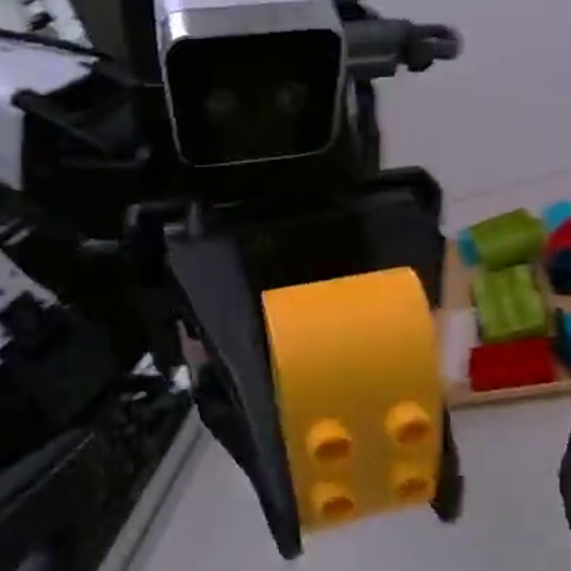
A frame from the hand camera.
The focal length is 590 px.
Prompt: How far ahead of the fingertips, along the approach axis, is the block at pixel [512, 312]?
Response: Approximately 36.4 centimetres

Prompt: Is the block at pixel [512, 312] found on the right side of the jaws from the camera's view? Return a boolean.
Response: True

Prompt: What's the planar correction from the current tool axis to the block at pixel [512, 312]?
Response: 15.4 centimetres to the right, then 20.4 centimetres down

